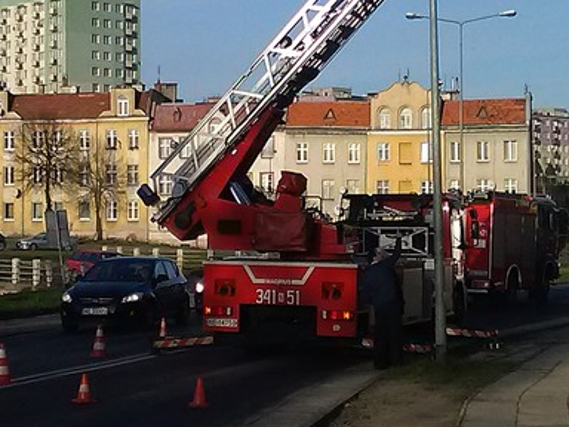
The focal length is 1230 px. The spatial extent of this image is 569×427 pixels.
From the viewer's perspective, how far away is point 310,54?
1944 centimetres

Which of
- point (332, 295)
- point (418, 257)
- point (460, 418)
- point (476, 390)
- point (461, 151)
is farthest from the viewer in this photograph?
point (461, 151)

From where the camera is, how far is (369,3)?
19419 millimetres

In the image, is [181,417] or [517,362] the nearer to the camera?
[181,417]

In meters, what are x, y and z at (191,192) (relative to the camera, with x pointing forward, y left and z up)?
(19.88, 1.50, 0.35)

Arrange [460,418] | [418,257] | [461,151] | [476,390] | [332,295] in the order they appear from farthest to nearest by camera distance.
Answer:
[461,151]
[418,257]
[332,295]
[476,390]
[460,418]

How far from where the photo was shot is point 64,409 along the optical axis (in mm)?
13363

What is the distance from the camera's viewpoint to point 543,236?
37486 mm

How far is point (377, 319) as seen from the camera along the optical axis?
1766cm

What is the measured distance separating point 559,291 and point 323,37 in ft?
93.5

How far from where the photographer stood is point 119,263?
85.6 feet

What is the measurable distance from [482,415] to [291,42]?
28.8 feet

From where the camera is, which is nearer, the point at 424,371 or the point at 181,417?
the point at 181,417

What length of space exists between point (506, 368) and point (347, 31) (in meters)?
5.97

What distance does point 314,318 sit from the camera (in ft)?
59.1

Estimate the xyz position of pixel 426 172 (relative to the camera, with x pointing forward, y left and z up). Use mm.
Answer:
(78364, -9007, 2599)

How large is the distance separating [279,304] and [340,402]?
4.03 metres

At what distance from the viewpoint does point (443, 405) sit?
45.8 feet

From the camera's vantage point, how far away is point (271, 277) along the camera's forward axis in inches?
713

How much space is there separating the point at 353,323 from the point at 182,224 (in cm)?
376

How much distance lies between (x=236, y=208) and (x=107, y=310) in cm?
601

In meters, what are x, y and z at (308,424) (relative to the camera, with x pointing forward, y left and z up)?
(12.35, -0.24, -2.10)
